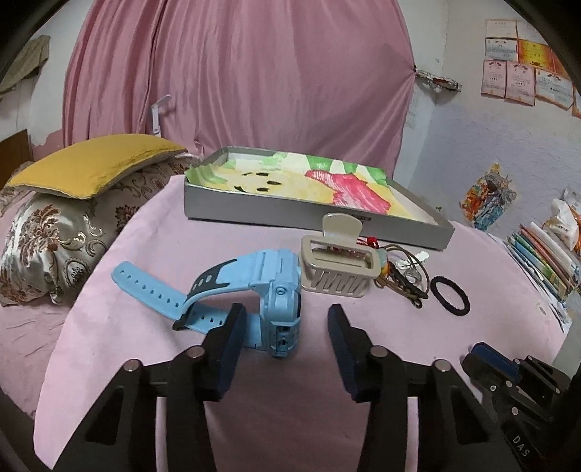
What's the camera's distance to pixel (223, 136)?
Answer: 1298 mm
Guess how far pixel (365, 357) is from the lens.
Answer: 75 mm
For the log: distance between pixel (365, 160) and pixel (263, 433)?
Answer: 1664 mm
